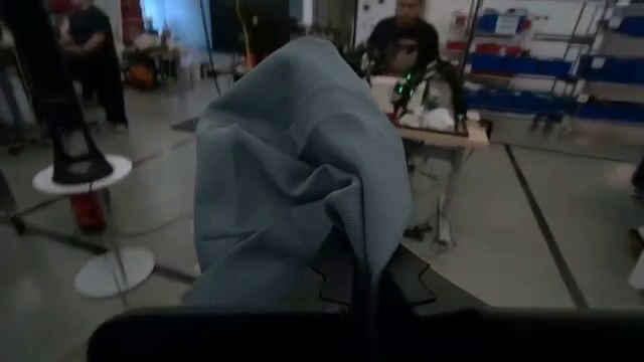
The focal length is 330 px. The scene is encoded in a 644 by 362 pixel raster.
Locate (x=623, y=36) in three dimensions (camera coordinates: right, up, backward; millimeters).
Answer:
(3560, 1749, -3873)

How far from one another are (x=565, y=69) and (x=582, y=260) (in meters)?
3.366

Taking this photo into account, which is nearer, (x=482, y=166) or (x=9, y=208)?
(x=9, y=208)

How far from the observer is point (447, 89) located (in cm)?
222.3

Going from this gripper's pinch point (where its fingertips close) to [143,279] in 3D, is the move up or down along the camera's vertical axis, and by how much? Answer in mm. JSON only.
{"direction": "down", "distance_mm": 518}

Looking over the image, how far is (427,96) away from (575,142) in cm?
313.5

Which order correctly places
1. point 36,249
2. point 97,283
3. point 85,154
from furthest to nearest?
1. point 36,249
2. point 97,283
3. point 85,154

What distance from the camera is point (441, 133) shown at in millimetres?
1977

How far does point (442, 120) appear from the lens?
2036mm

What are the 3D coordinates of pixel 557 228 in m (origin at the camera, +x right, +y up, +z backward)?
(1.781, -0.354, -2.478)

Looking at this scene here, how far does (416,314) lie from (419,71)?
2385 millimetres

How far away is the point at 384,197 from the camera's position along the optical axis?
0.314 ft

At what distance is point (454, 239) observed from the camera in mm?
2315

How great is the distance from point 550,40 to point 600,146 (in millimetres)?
1523

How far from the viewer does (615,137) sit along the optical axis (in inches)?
167.11

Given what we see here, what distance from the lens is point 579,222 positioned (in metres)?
2.571

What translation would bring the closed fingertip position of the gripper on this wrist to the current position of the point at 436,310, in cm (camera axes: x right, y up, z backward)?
(0.9, -0.4, 5.3)

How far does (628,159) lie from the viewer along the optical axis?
368.2 cm

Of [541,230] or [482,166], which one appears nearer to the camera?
[541,230]

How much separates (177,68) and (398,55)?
143.23 inches

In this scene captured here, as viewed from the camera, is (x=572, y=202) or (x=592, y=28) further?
(x=592, y=28)

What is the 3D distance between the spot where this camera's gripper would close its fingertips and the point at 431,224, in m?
2.489

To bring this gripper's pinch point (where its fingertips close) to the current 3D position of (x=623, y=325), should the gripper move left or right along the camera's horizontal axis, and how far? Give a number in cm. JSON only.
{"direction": "right", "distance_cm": 2.1}

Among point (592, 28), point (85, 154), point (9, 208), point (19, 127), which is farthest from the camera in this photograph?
point (592, 28)

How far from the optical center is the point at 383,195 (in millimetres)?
96

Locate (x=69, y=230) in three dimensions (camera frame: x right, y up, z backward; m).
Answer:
(-1.760, -0.331, -2.215)

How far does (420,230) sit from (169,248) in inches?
67.22
